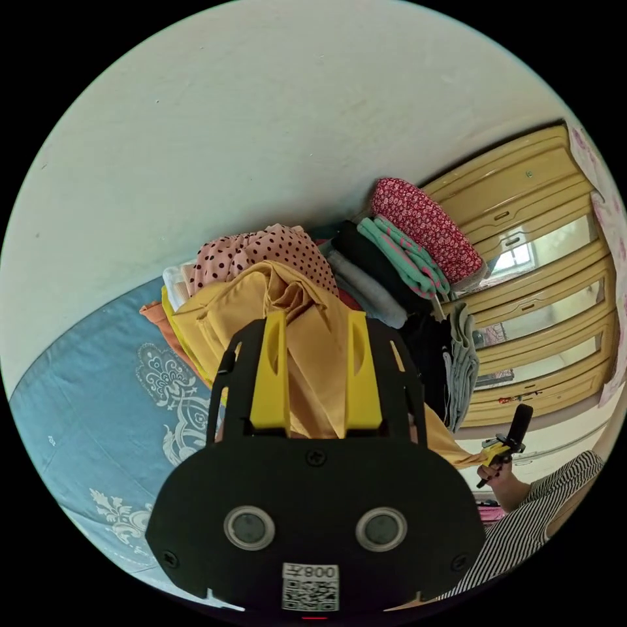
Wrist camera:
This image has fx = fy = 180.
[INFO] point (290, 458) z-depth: 4.7 cm
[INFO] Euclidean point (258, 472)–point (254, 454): 0.6 cm
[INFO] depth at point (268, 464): 4.5 cm
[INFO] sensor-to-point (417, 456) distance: 4.4 cm
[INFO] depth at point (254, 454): 4.7 cm
